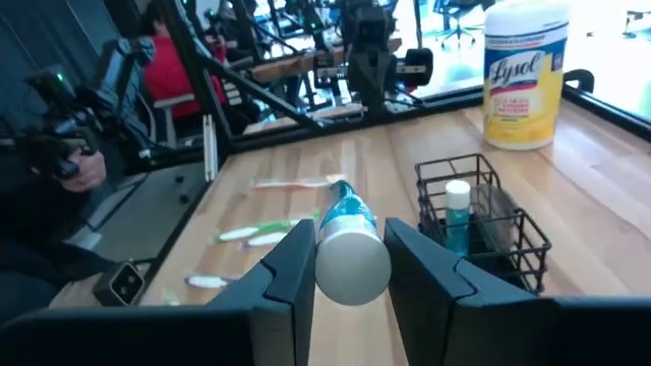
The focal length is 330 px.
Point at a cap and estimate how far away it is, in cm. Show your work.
Location: (458, 187)
Endpoints: (458, 180), (458, 208)
Size in the image = 208 − 180 = 28 px
Actual size ≈ 2.8 cm
Depth = focal length × actual size / size in the image = 330 × 2.8 / 28 = 33.0 cm
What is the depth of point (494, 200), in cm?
30.6
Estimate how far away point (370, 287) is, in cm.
9.5
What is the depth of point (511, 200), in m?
0.293
